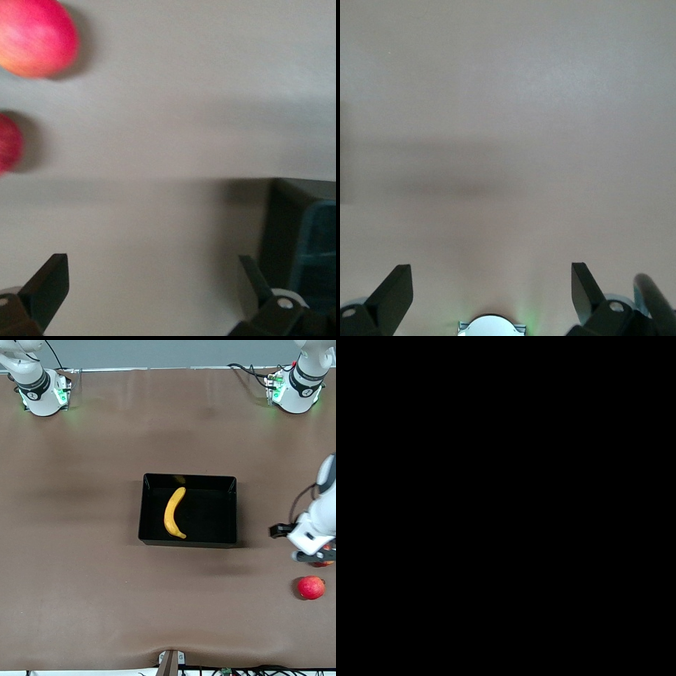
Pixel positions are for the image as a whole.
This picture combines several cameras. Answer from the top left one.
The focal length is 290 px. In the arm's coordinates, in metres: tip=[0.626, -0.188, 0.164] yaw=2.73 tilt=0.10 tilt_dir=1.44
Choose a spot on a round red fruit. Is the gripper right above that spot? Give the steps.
Round red fruit: pixel (29, 32)
Where the gripper would land: (157, 189)
Offset right in the picture: about -0.098 m
Offset up in the picture: about 0.155 m
Picture right, in the arm's axes = (cos(yaw), sin(yaw)) = (cos(2.73), sin(2.73)) = (-0.916, 0.400)
Picture up, in the arm's axes = (-sin(yaw), cos(yaw)) = (-0.400, -0.916)
Move = offset right * picture right + offset up * picture up = -0.098 * (-0.916, 0.400) + 0.155 * (-0.400, -0.916) = (0.028, -0.181) m
Target = tip + move = (0.626, -0.188) + (0.028, -0.181) = (0.654, -0.369) m
Distance to move = sqrt(0.028^2 + (-0.181)^2) = 0.183 m
Lined up (within 0.02 m)? 0.183 >= 0.02, so no
